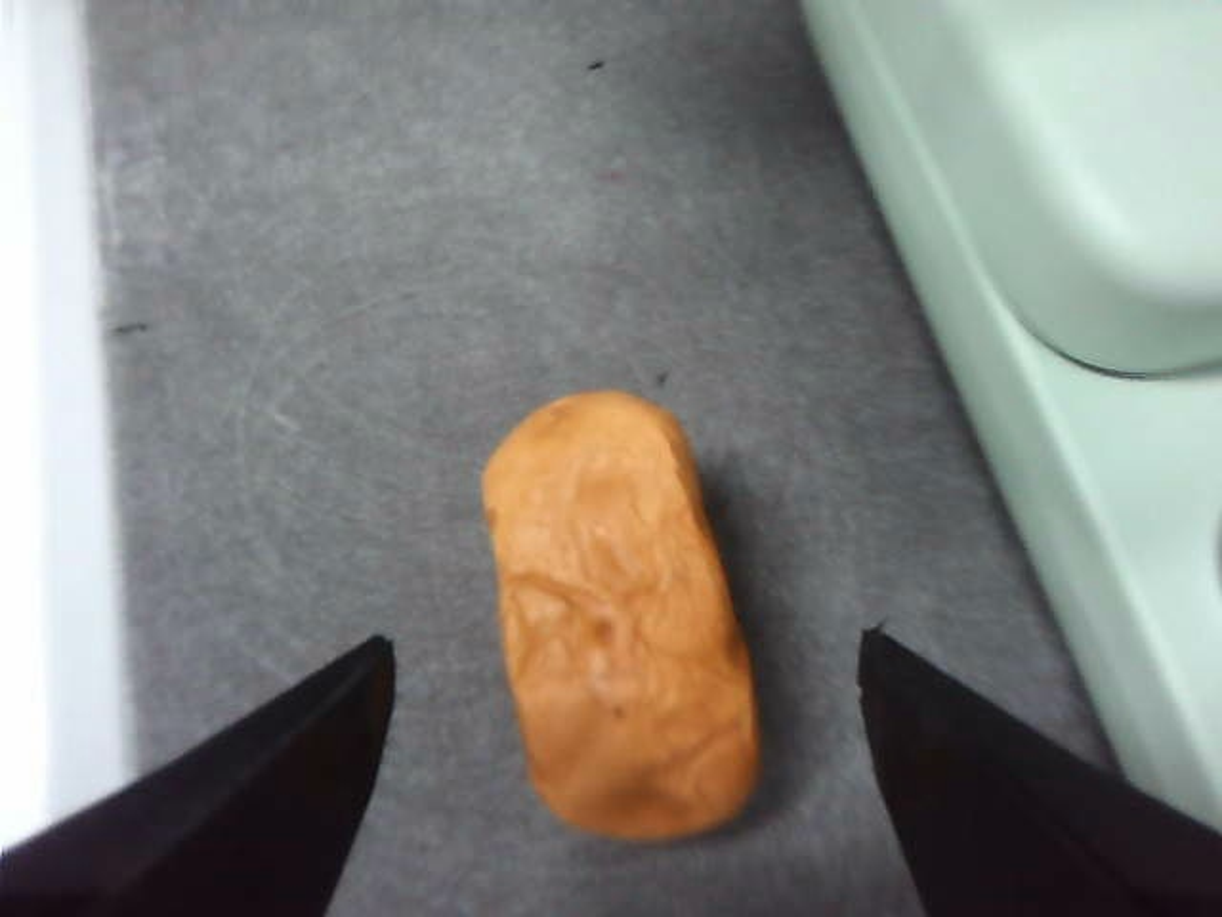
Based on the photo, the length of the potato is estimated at 9.0 cm.
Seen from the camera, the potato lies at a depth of 16.0 cm.
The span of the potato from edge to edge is 4.4 cm.
